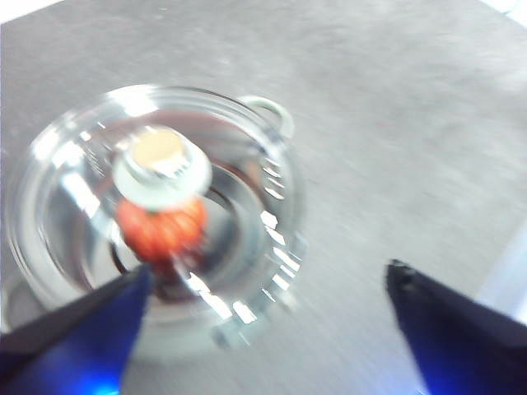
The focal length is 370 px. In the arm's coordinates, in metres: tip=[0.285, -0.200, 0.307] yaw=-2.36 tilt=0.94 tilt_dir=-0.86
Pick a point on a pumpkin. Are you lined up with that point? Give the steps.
Pumpkin: at (161, 229)
Where the gripper would land if lowered straight down: (241, 384)
Error right in the image ≈ -0.075 m
Error up in the image ≈ 0.100 m
Image right, in the arm's axes = (cos(yaw), sin(yaw)) = (cos(-2.36), sin(-2.36)) = (-0.710, -0.704)
Image up, in the arm's axes = (-sin(yaw), cos(yaw)) = (0.704, -0.710)
Move = error right × image right + error up × image up = -0.075 × (-0.710, -0.704) + 0.100 × (0.704, -0.710) = (0.124, -0.018) m
New position = tip + move = (0.285, -0.200) + (0.124, -0.018) = (0.409, -0.218) m
Distance to move = √(0.124² + (-0.018)²) = 0.125 m
Lined up (within 0.02 m)? 0.125 ≥ 0.02, so no
